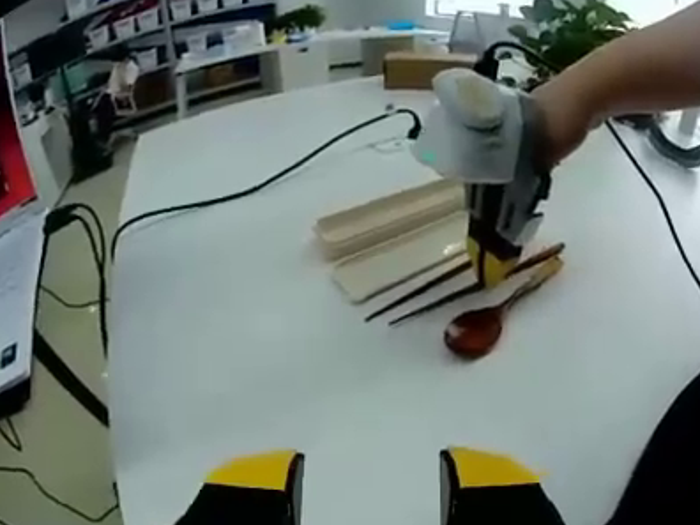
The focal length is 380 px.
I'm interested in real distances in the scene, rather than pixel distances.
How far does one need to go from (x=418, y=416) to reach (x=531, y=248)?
0.242 meters

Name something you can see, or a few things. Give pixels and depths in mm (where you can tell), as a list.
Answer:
- round white table (257, 350): 310 mm
- potted plant (566, 29): 781 mm
- black cable (255, 188)
- chopsticks (425, 287): 353 mm

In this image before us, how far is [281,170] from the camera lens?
588 mm

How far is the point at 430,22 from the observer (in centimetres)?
380.0

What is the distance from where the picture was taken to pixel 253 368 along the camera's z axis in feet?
0.970

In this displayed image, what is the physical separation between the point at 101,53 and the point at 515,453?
20.167ft

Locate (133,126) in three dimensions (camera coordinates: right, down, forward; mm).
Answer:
(-2753, -1722, 3918)

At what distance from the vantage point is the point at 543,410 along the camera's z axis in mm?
236

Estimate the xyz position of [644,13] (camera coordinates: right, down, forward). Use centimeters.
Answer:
(200.0, -182.9, 155.4)

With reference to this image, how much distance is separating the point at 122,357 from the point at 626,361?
1.551ft

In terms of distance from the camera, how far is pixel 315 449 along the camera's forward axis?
23.7 centimetres

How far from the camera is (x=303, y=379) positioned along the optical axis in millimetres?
284

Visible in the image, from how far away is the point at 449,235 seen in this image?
410 mm

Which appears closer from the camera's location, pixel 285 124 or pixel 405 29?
pixel 285 124

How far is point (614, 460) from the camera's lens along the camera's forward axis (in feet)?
0.628

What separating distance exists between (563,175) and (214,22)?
17.975 ft

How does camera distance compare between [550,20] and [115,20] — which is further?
[115,20]

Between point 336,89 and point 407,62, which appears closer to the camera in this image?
point 407,62
